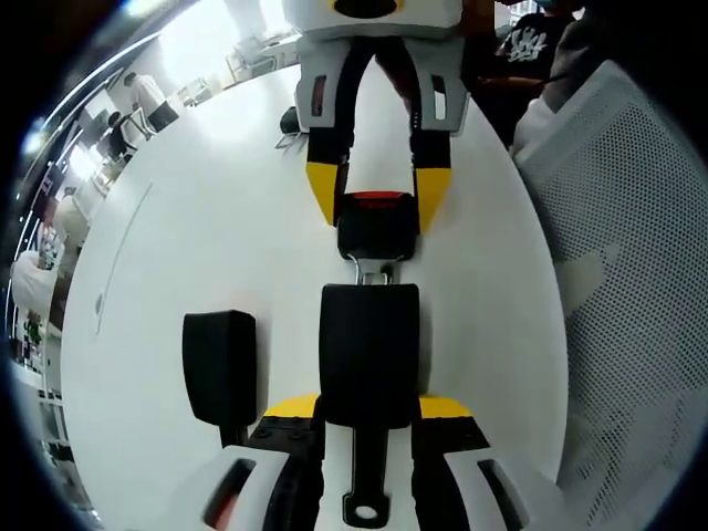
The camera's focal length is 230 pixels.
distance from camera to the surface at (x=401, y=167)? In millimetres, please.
180 millimetres
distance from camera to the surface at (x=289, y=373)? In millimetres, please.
131 millimetres
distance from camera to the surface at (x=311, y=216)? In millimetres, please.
171 millimetres
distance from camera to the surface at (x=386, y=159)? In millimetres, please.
185 millimetres
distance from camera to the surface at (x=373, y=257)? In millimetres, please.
143 millimetres
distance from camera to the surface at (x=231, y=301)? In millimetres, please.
153 millimetres
